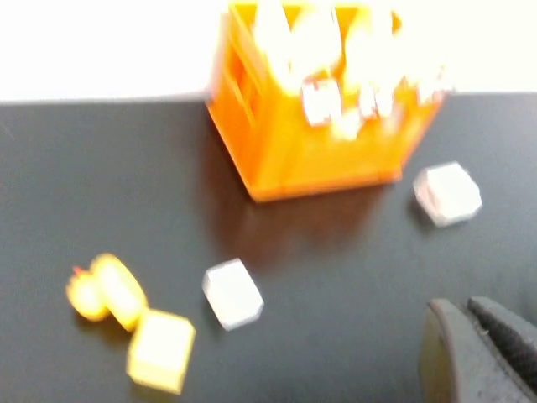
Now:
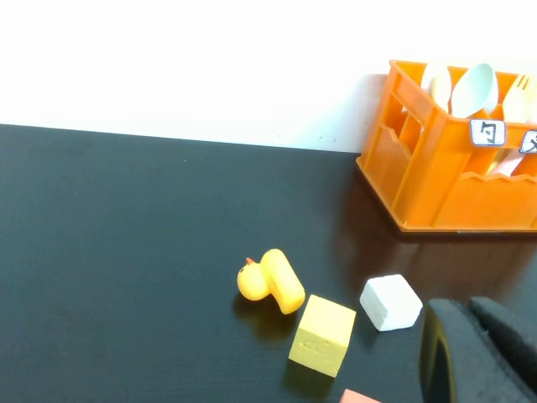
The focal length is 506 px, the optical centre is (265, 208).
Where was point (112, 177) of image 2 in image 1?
out of view
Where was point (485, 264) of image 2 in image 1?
[334, 221]
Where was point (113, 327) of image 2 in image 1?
out of view
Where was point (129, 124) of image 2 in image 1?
out of view
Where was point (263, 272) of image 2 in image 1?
[95, 283]
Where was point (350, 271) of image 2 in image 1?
[199, 253]
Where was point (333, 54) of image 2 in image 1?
out of view
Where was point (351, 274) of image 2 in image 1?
[199, 256]
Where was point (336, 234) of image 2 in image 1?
[186, 209]
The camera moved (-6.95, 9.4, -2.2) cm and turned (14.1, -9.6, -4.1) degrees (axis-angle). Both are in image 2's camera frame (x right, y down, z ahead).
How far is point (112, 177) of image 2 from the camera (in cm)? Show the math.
Same point in image 1: out of view, so can't triangulate
Depth ≈ 51.5 cm
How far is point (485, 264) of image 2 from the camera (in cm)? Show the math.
Same point in image 1: (334, 221)
Lens distortion: small
Without the rotation = (334, 221) rotated by (-14.1, 9.6, 4.1) degrees = (422, 361)
Disparity in y = 361 - 264 = 97 px
Pixels from centre = 361 - 208 = 153 px
Depth = (focal length · move down - pixels from centre · move ahead) / disparity = (506 · 9.4 - 153 · (-2.2)) / 97 = (4756.4 - (-336.6)) / 97 = 5093 / 97 = 52.5 cm
